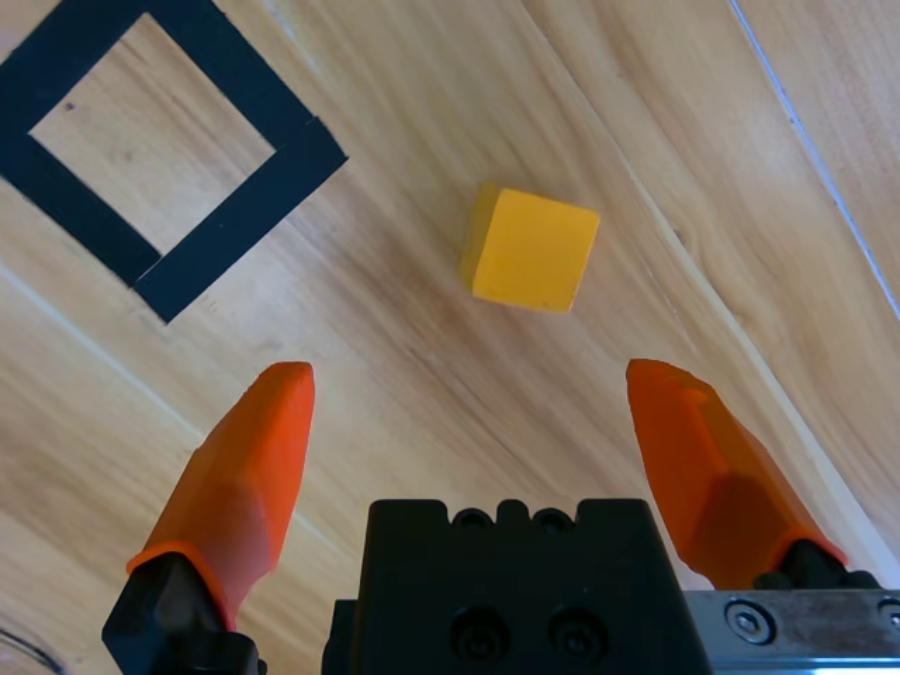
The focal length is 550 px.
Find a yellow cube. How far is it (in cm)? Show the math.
Pixel: (529, 245)
Opposite edges: (512, 303), (541, 197)
Size in the image = sqrt((541 - 512)^2 + (303 - 197)^2) = 110 px
Physical size ≈ 3.8 cm
Depth = focal length * physical size / size in the image = 550 * 3.8 / 110 = 19.0 cm
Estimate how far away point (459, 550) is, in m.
0.073
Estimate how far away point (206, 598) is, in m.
0.088
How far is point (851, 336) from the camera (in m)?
0.269
